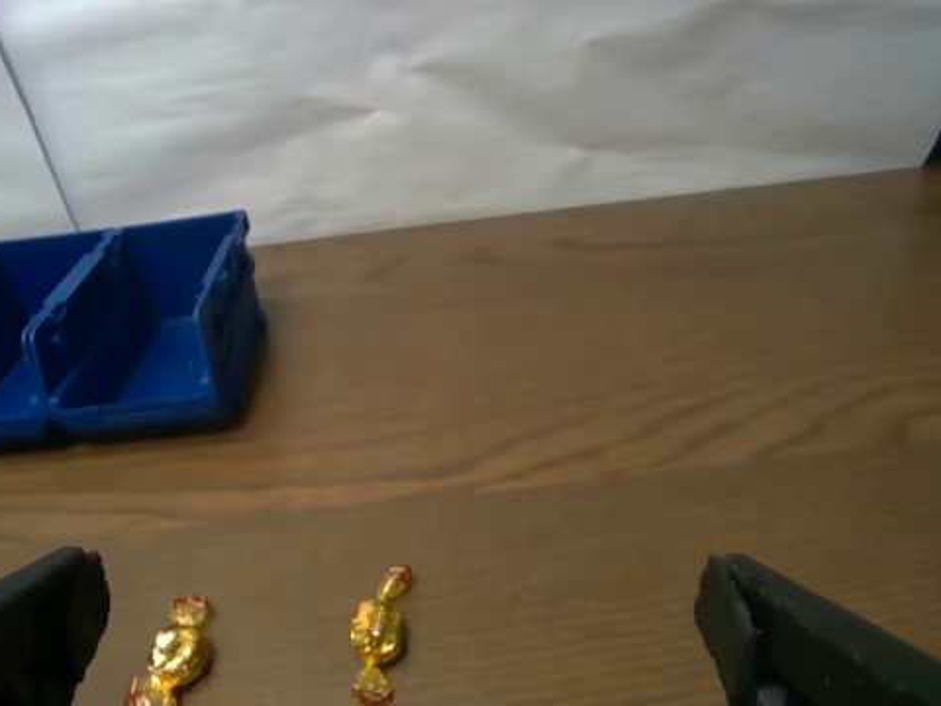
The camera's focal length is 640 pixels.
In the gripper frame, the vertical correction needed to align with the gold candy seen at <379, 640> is 0.146 meters down.
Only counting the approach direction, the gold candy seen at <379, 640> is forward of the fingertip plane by 0.098 meters.
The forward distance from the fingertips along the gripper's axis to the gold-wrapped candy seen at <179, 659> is 0.093 meters.
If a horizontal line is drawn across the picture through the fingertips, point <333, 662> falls below it.
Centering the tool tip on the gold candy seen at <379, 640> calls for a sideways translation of 0.014 meters left.
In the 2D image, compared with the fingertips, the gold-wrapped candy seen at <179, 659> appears lower.
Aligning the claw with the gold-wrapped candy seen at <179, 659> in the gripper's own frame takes 0.094 meters left and 0.154 meters down.
